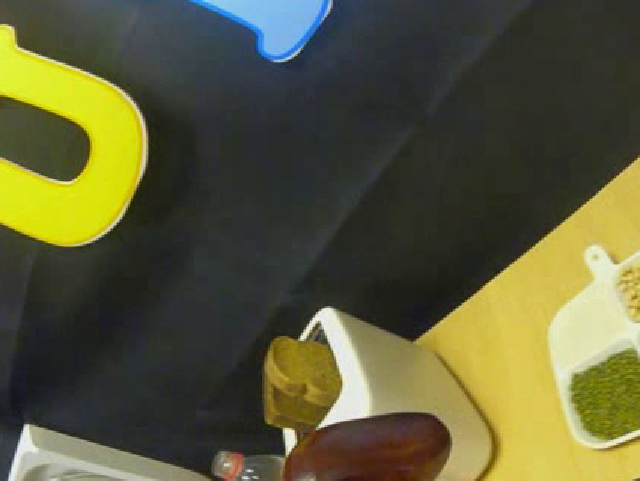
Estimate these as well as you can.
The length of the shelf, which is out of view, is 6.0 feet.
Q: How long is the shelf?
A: The shelf is 6.0 feet long.
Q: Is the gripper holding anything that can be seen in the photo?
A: No gripper fingers are clearly visible, so it can't be seen holding anything.
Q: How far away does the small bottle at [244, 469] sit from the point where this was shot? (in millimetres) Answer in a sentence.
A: Seen from the camera, the small bottle at [244, 469] lies at a depth of 392 mm.
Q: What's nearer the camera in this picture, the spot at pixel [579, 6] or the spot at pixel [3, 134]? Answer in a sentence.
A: Of the spot at pixel [579, 6] and the spot at pixel [3, 134], the lower depth value goes to the spot at pixel [579, 6].
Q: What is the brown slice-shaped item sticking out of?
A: The white toaster
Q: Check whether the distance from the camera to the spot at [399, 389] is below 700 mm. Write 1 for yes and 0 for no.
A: 1
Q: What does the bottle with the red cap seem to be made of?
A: It seems to be made of clear plastic.
